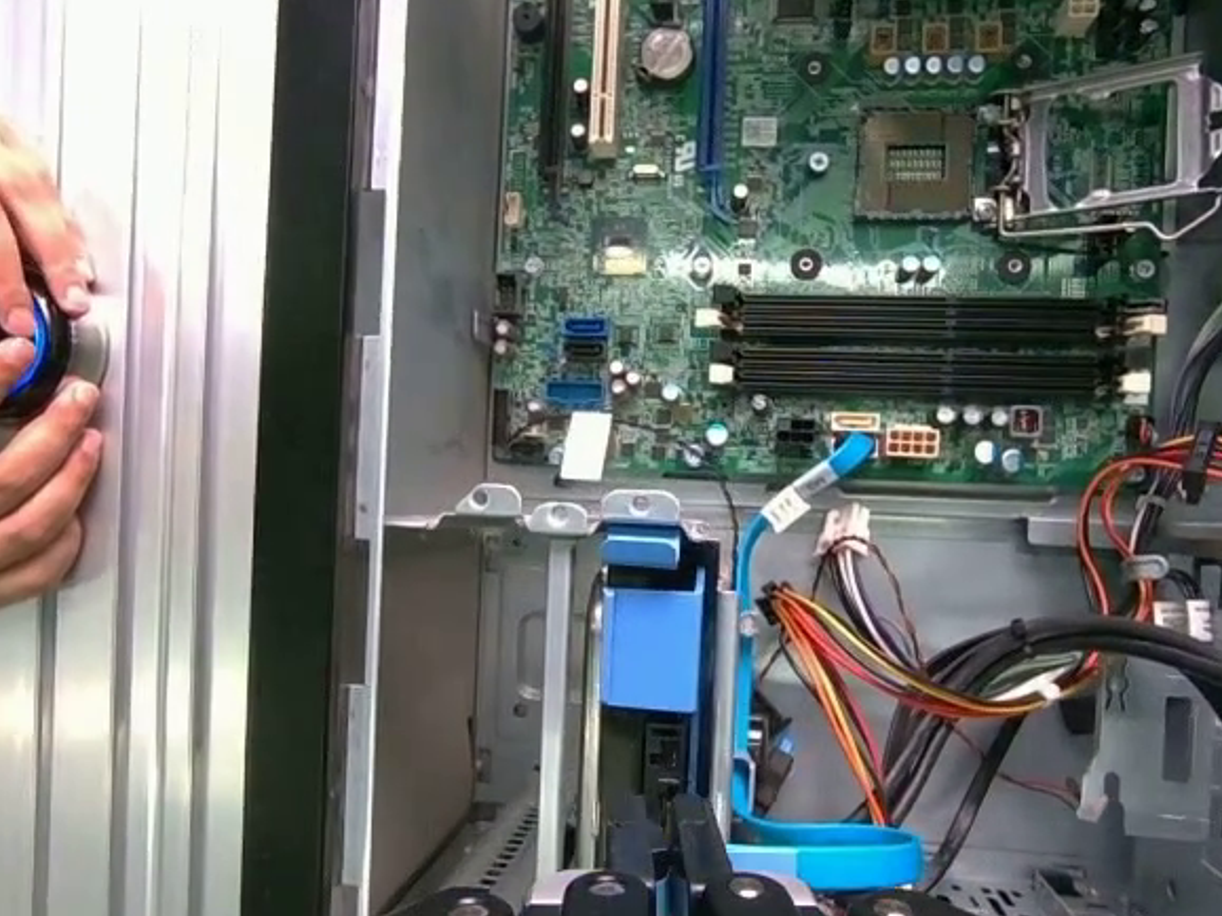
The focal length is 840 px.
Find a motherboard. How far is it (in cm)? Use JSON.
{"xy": [798, 222], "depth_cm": 31.3}
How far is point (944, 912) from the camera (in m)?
0.103
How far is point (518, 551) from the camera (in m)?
0.343
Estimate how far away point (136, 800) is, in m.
0.378
